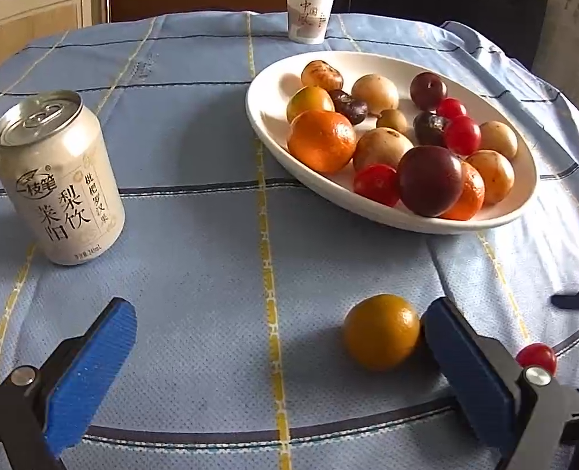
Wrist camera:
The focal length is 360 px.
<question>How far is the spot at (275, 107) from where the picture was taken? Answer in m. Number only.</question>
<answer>0.287</answer>
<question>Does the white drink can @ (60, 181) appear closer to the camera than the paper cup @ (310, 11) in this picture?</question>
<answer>Yes</answer>
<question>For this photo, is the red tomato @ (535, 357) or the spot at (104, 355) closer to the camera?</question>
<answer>spot at (104, 355)</answer>
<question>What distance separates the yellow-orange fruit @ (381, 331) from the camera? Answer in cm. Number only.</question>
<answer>15.1</answer>
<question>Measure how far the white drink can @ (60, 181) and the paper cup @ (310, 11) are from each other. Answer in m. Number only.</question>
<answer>0.405</answer>
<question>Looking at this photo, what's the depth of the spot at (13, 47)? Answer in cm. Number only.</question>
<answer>85.7</answer>
